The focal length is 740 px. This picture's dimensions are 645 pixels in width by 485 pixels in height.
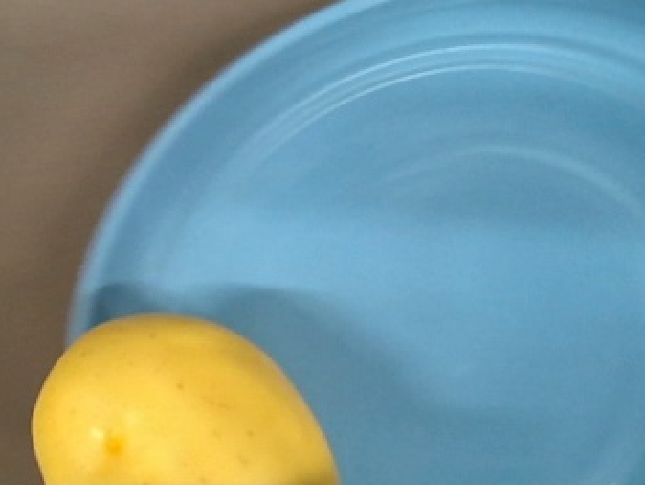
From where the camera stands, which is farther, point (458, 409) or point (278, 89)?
point (458, 409)

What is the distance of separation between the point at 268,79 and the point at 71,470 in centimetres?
9.2

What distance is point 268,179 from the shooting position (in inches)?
7.12

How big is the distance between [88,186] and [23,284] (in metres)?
0.033

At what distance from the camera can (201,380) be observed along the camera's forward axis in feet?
0.467

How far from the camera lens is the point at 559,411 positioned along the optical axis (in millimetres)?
205

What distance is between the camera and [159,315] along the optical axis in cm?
15.6

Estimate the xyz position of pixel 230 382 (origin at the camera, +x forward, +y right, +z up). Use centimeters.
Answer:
(14.5, -1.8, -2.8)

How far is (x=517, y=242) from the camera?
0.190 meters

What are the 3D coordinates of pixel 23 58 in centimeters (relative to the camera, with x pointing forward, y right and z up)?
(17.5, -7.3, 4.5)

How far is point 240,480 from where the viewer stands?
136 millimetres

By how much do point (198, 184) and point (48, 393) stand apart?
0.060 meters

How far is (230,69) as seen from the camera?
15.7 cm

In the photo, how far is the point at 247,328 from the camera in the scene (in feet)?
0.631

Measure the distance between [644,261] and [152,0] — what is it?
13.6cm

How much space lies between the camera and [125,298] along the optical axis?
17.8 cm

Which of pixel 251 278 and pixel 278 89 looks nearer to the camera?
pixel 278 89

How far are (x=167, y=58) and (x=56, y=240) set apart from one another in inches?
2.19

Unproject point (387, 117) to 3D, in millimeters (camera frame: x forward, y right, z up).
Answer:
(178, 15, 29)

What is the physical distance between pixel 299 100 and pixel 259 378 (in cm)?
6.5
